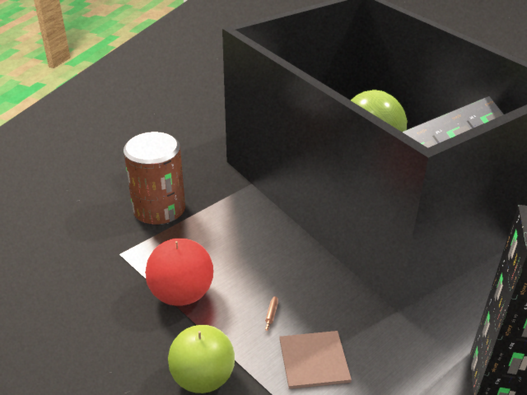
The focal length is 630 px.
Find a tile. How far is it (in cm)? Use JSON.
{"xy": [314, 360], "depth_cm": 68.2}
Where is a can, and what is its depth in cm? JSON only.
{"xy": [155, 178], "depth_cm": 81.7}
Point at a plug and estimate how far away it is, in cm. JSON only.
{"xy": [271, 312], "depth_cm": 73.0}
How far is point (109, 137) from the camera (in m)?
1.050
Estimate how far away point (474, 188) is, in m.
0.698
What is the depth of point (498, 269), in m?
0.613
